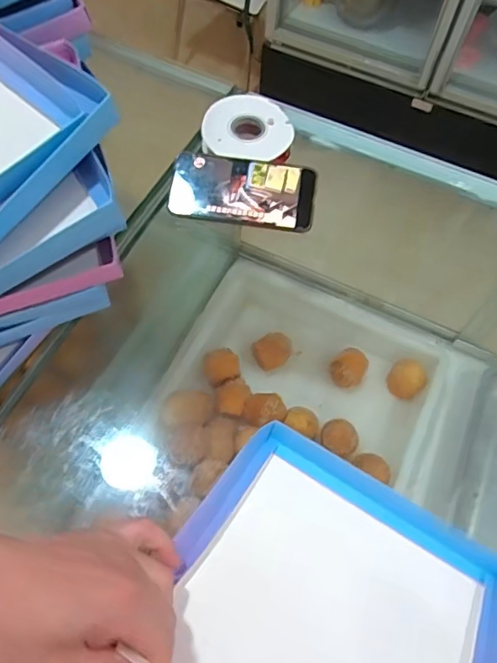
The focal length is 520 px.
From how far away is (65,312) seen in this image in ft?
1.525

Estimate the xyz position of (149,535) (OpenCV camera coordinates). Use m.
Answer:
(-0.068, 0.139, 0.353)

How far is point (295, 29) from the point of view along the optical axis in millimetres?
1765

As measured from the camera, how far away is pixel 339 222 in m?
1.753

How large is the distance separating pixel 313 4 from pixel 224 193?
5.078 feet

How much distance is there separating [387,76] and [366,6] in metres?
0.221

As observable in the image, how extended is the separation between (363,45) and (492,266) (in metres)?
0.849

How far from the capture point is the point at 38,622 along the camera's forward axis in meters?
0.273

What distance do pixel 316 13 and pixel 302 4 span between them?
3.03 inches

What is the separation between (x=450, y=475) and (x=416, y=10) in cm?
146.6

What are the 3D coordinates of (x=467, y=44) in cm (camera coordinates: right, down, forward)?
(70.8, -92.8, 167.4)

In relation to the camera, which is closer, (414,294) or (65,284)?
(65,284)

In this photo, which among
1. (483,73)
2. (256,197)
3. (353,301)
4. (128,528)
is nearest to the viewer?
(128,528)

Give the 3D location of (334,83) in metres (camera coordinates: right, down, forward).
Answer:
(0.302, -0.871, 1.815)

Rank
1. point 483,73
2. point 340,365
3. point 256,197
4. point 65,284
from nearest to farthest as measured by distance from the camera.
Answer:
point 65,284 < point 256,197 < point 340,365 < point 483,73

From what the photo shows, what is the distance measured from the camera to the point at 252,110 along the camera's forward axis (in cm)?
61.9

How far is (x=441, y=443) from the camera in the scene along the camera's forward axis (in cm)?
81.7

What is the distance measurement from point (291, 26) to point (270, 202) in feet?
4.909

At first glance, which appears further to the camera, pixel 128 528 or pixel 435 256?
pixel 435 256

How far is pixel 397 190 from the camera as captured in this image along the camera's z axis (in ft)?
5.483

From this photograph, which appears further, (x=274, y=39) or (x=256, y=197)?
(x=274, y=39)

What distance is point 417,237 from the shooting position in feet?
5.479

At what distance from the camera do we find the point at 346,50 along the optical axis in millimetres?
1742
